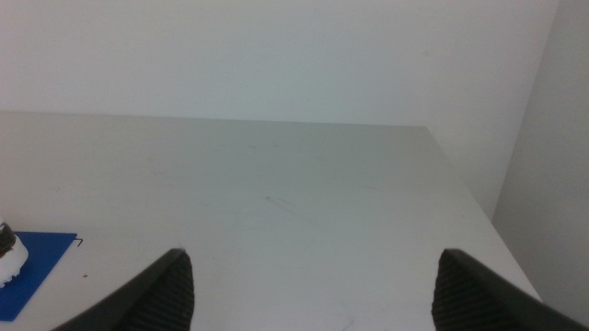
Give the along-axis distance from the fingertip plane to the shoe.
7.0 inches
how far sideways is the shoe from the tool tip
Left 8.9 inches
